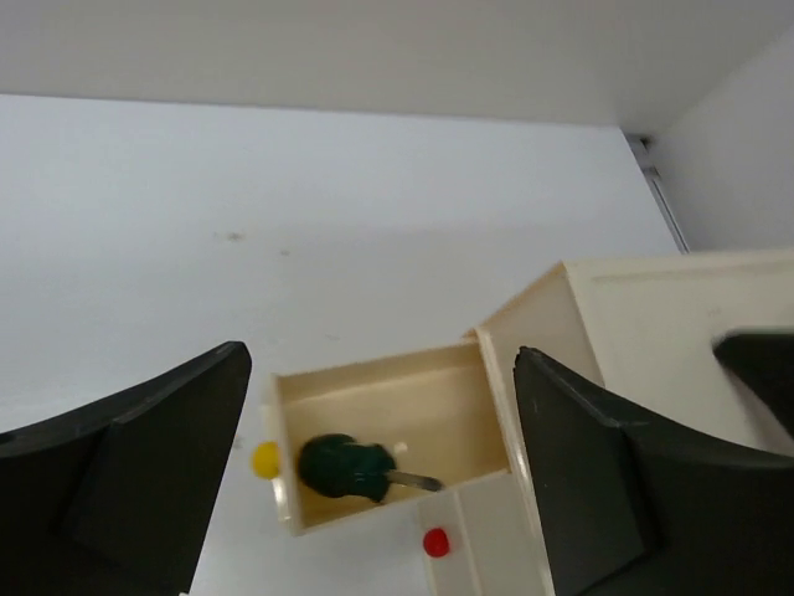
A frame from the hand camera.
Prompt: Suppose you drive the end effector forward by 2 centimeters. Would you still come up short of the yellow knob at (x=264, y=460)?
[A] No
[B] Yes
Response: A

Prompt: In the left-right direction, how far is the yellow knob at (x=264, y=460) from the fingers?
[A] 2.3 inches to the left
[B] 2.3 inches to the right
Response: A

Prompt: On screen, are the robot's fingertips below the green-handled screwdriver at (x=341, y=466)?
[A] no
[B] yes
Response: A

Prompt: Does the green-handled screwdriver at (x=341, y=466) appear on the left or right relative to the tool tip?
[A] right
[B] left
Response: B

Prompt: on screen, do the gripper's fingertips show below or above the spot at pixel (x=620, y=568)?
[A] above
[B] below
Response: A

